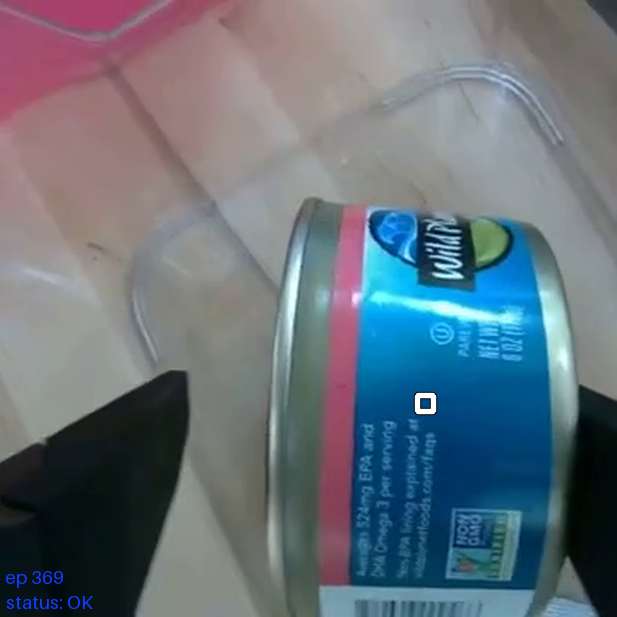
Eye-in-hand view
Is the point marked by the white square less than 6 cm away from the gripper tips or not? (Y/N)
Y
